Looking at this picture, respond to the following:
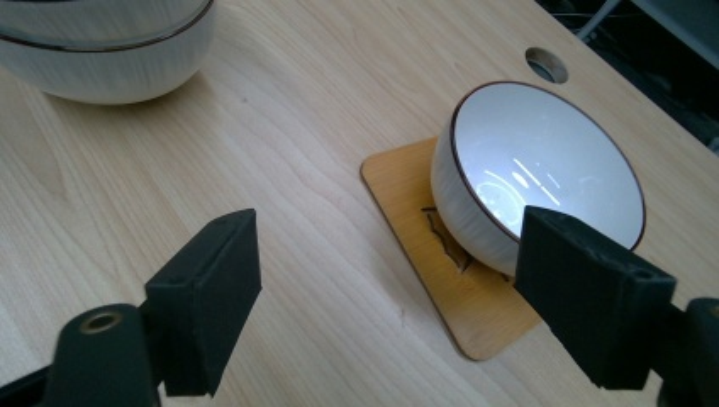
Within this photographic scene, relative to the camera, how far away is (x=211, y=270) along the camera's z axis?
68 mm

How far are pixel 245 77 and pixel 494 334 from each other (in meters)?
0.23

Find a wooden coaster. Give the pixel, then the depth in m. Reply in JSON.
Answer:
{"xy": [424, 221], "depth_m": 0.232}

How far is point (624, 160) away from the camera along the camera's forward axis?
0.22 m

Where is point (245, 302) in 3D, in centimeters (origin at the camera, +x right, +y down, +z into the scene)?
(-2.6, 2.3, 8.5)

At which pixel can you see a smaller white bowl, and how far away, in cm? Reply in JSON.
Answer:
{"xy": [535, 178], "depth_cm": 24.5}

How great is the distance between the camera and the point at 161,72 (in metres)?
0.18

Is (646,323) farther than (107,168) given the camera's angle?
No

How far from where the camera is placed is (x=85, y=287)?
16.8 cm

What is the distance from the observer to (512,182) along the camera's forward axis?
9.67 inches

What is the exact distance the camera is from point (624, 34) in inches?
92.97

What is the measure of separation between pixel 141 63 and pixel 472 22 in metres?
0.31

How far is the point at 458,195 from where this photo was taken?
0.18m

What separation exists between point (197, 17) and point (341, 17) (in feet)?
0.52

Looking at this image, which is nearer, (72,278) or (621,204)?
(72,278)

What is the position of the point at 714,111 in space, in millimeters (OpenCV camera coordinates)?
(2068, -535, 2133)

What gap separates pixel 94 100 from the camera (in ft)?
0.59

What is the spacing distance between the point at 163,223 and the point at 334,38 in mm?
194

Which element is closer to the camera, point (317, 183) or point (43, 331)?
point (43, 331)
